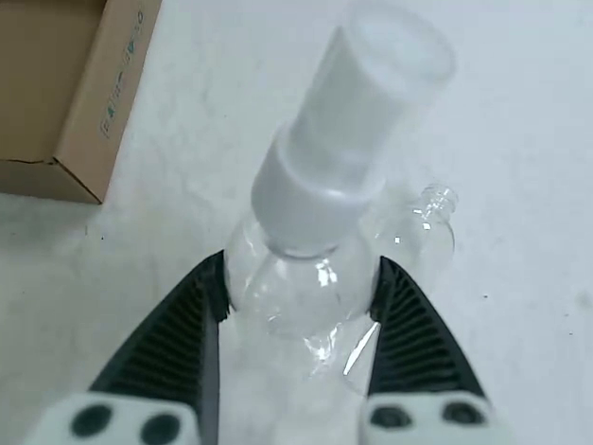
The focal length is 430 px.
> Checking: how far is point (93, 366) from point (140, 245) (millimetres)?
about 60 mm
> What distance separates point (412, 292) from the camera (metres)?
about 0.116 m
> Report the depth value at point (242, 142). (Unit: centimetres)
about 23.9 cm
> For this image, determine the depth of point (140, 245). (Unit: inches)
about 8.6 in
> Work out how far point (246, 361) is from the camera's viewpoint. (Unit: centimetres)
about 20.5 cm
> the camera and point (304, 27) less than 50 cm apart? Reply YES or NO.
YES
